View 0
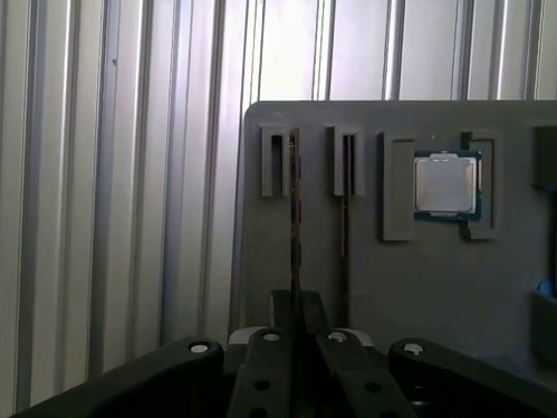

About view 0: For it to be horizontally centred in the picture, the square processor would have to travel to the left.
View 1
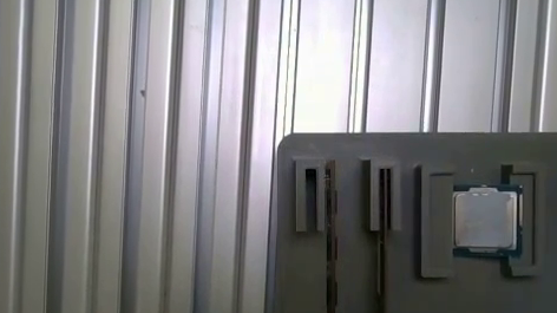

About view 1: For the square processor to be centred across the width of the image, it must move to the left.
